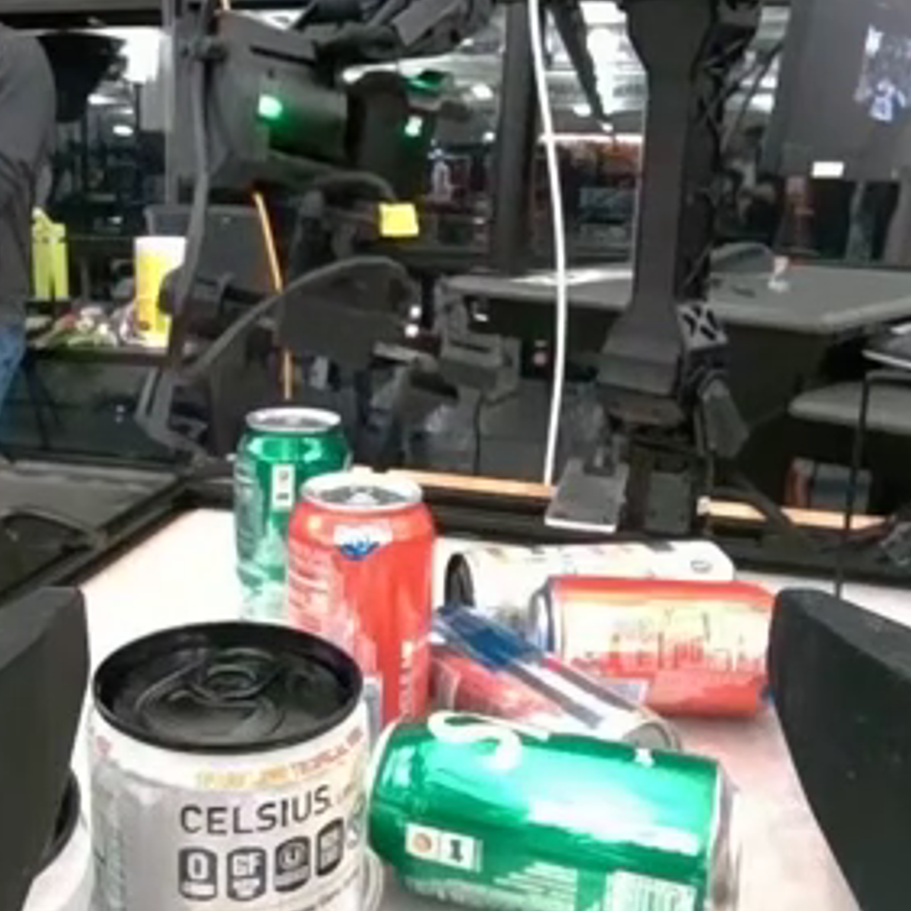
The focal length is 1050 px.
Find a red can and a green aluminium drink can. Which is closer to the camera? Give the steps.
Red can: at (361, 533), depth ≈ 42.4 cm
Green aluminium drink can: at (290, 452), depth ≈ 51.2 cm
Comparison: 42.4 < 51.2
Closer to the camera: red can
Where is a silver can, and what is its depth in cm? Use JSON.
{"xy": [225, 698], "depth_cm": 22.2}
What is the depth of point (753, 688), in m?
0.49
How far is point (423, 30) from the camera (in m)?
0.49
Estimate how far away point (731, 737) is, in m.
0.50
